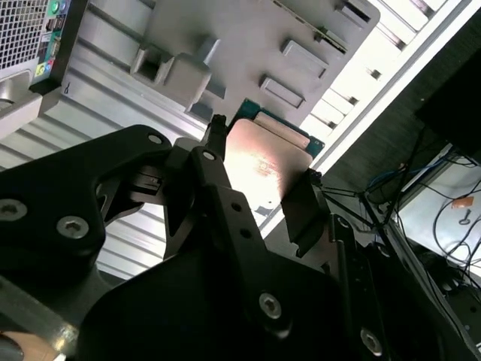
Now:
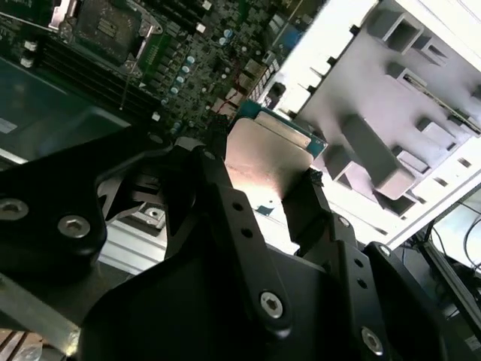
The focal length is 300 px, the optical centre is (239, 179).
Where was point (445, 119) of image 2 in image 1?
[311, 41]
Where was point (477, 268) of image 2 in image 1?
[448, 256]
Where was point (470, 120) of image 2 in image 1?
[330, 35]
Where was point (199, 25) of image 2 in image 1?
out of view
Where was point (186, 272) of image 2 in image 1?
on the gripper
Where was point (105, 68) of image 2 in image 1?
out of view
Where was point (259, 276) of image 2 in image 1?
on the gripper
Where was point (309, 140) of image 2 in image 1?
moved
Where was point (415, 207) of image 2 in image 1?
hidden
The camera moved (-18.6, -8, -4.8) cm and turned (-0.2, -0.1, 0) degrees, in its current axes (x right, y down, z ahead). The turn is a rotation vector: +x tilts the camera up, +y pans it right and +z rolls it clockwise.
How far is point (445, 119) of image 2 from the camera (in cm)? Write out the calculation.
Same point in image 1: (311, 41)
Lens distortion: small
Without the rotation = (311, 41) rotated by (0.2, 0.1, 0) degrees = (312, 40)
Shift in x = 312 − 445 = -133 px
Pixels from centre = 312 − 239 = 73 px
Depth = (focal length × move right − pixels from centre × move ahead) ÷ shift = (300 × (-18.6) − 73 × (-4.8)) ÷ (-133) = (-5580 − (-350.4)) ÷ (-133) = -5229.6 ÷ (-133) = 39.3 cm
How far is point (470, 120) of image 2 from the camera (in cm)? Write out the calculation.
Same point in image 1: (330, 35)
Lens distortion: small
Without the rotation = (330, 35) rotated by (0.2, 0.1, 0) degrees = (331, 34)
Shift in x = 331 − 470 = -139 px
Pixels from centre = 331 − 239 = 92 px
Depth = (focal length × move right − pixels from centre × move ahead) ÷ shift = (300 × (-18.6) − 92 × (-4.8)) ÷ (-139) = (-5580 − (-441.6)) ÷ (-139) = -5138.4 ÷ (-139) = 37.0 cm
